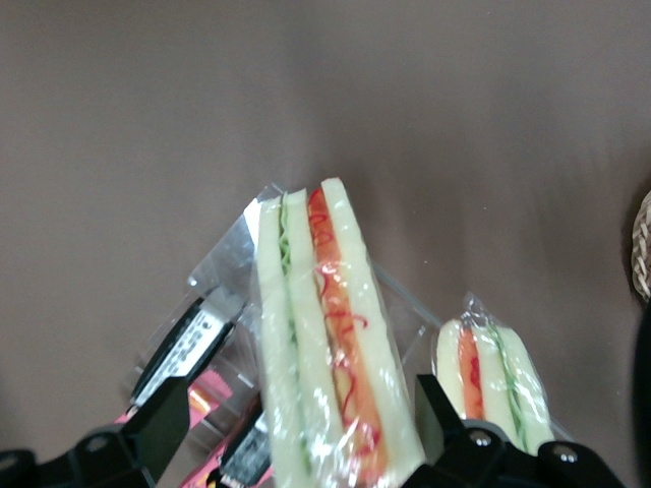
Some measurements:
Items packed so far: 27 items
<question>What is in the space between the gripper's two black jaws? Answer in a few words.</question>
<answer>A large wrapped sandwich</answer>
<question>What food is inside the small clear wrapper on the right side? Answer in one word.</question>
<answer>Sandwich</answer>
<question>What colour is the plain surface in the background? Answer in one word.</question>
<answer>Brown</answer>
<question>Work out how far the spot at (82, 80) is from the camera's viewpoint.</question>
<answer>That's 35.2cm.</answer>
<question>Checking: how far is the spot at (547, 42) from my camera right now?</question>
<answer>Looks like 35.0cm.</answer>
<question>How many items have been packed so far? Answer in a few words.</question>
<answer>27 items</answer>
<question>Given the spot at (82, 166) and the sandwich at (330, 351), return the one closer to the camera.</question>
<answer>Closer: the sandwich at (330, 351)</answer>
